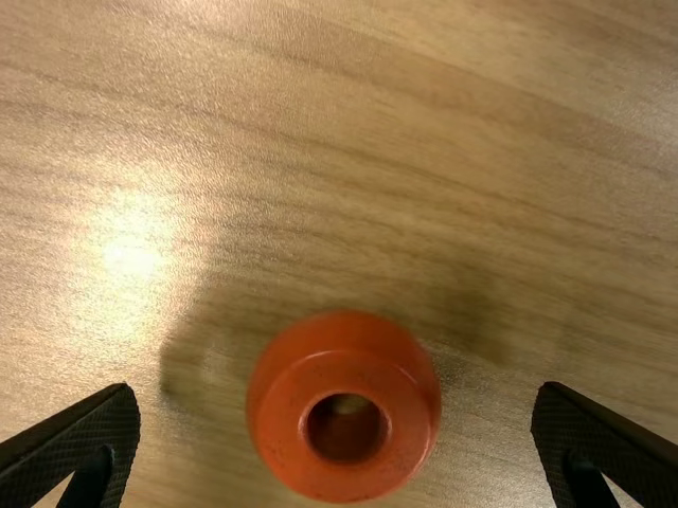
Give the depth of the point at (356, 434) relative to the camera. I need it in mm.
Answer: 93 mm
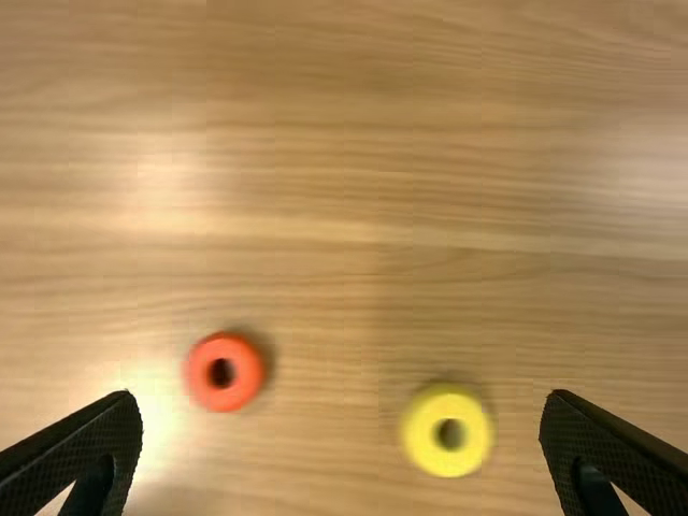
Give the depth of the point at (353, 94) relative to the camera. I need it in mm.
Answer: 264 mm
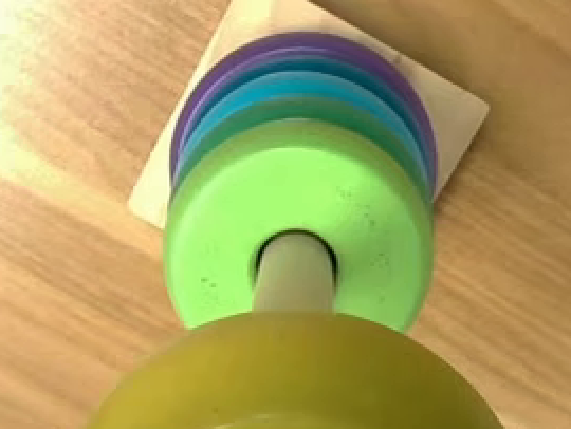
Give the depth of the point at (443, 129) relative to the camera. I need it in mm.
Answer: 250 mm
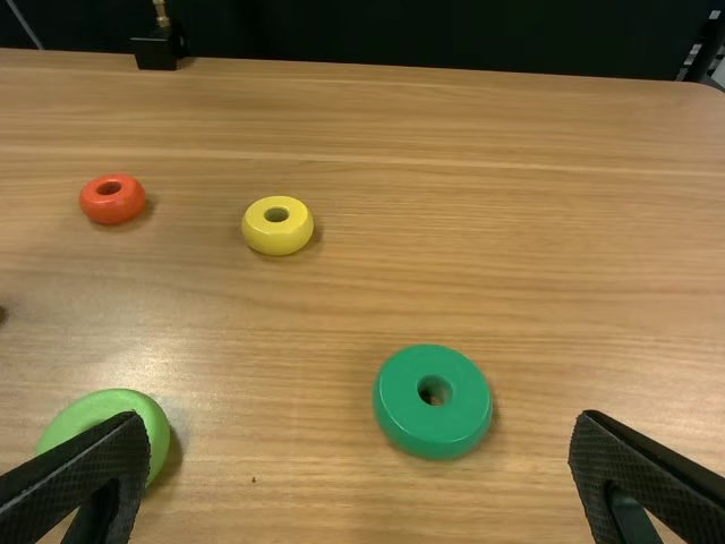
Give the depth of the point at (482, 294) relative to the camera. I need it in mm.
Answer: 283 mm
